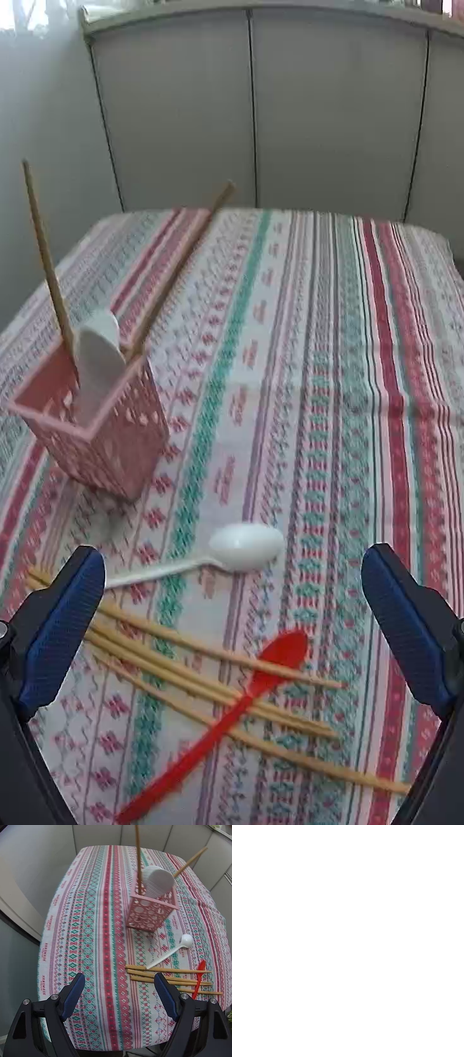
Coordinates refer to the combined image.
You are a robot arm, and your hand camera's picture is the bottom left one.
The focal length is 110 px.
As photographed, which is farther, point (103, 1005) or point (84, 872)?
point (84, 872)

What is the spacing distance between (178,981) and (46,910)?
629 mm

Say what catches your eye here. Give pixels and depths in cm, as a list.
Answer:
- red spoon (199, 976): 20.0 cm
- pink perforated holder (152, 910): 16.9 cm
- white spoon (173, 951): 22.1 cm
- striped tablecloth (95, 935): 22.7 cm
- white rice paddle (157, 880): 15.7 cm

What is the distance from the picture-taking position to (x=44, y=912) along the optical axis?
0.464 m

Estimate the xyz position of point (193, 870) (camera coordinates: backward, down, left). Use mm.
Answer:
(-783, -792, -841)

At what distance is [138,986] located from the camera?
0.196 meters

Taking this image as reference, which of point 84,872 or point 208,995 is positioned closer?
point 208,995

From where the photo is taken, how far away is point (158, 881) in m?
0.158

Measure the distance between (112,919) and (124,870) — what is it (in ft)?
0.711

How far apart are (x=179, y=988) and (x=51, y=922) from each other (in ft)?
1.083

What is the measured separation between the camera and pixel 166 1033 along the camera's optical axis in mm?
154

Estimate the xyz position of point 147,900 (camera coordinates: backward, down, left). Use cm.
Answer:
(-14.3, -5.7, -4.4)

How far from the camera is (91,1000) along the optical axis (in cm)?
18.0

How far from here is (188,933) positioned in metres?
0.245

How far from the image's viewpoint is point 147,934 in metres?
0.235

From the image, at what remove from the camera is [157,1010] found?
176 mm

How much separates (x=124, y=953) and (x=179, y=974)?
135 millimetres

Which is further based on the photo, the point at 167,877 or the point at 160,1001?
the point at 160,1001
